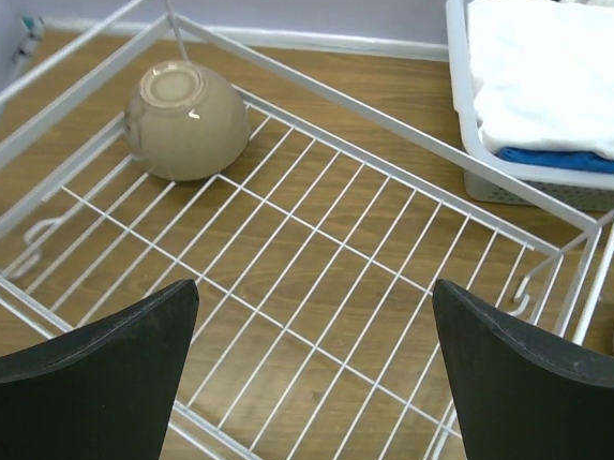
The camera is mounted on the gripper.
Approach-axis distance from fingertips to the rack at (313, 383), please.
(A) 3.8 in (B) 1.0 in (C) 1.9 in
C
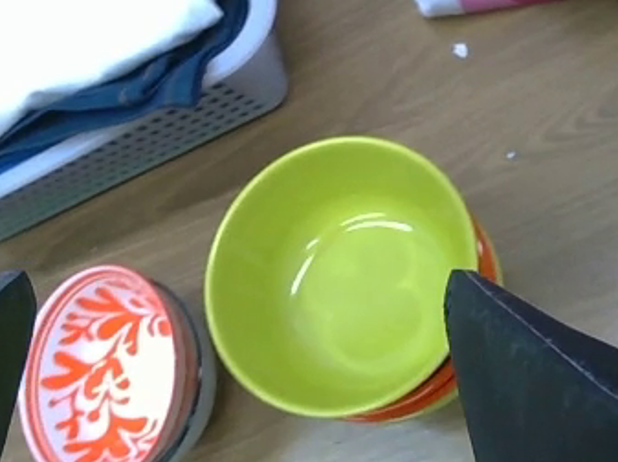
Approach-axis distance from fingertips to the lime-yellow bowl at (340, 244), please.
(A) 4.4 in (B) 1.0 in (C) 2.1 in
A
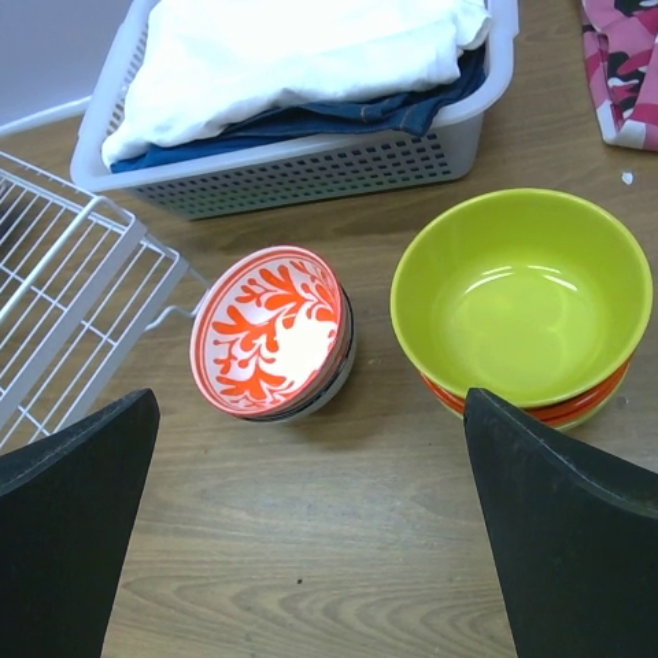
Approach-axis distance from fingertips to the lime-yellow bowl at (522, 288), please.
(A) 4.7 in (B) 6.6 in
A
